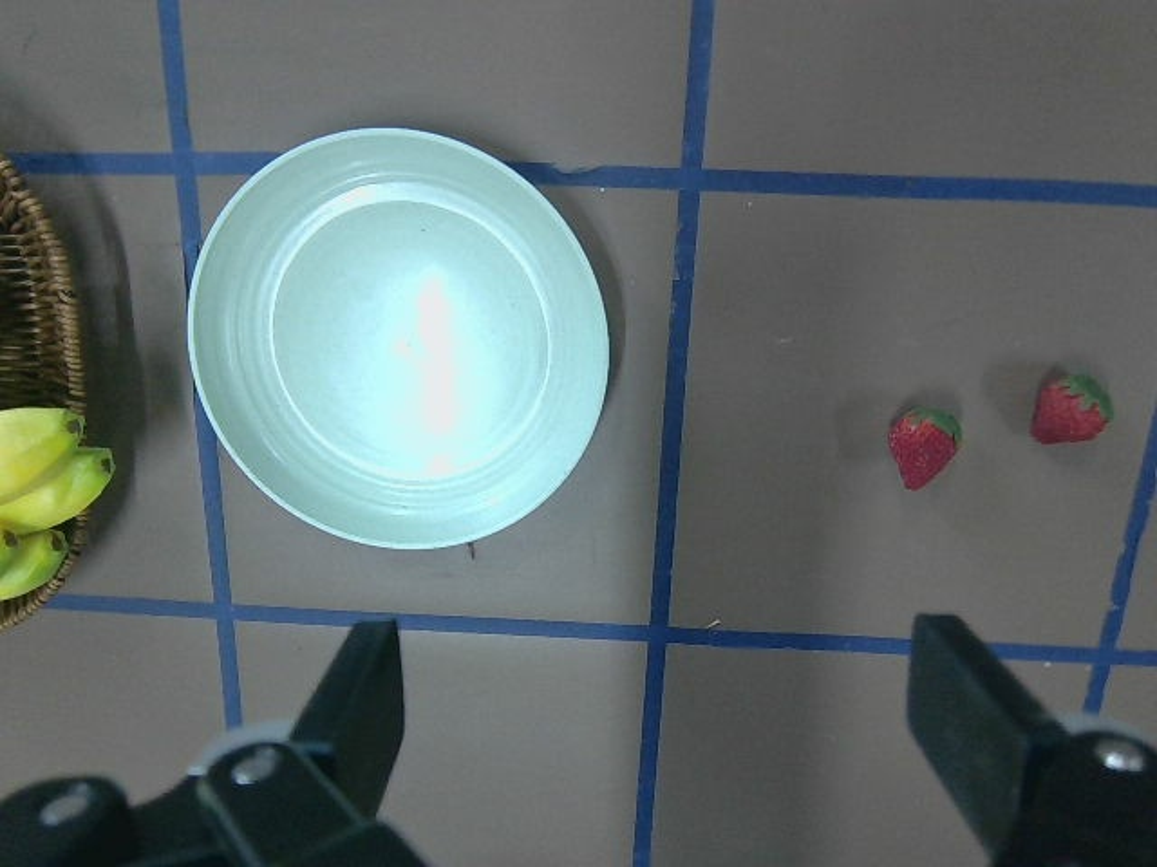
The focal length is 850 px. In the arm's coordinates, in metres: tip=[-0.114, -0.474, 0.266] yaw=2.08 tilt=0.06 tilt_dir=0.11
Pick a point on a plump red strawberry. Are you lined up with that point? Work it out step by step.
Plump red strawberry: pixel (926, 434)
Going straight down, the gripper lands at: (640, 368)
Error right in the image: about 0.132 m
Error up in the image: about -0.028 m
Image right, in the arm's axes = (cos(yaw), sin(yaw)) = (cos(2.08), sin(2.08)) = (-0.487, 0.873)
Image up, in the arm's axes = (-sin(yaw), cos(yaw)) = (-0.873, -0.487)
Move = error right * image right + error up * image up = 0.132 * (-0.487, 0.873) + (-0.028) * (-0.873, -0.487) = (-0.040, 0.129) m
New position = tip + move = (-0.114, -0.474) + (-0.040, 0.129) = (-0.154, -0.345) m
Length of the move = sqrt((-0.040)^2 + 0.129^2) = 0.135 m
Lined up (within 0.02 m)? 0.135 >= 0.02, so no
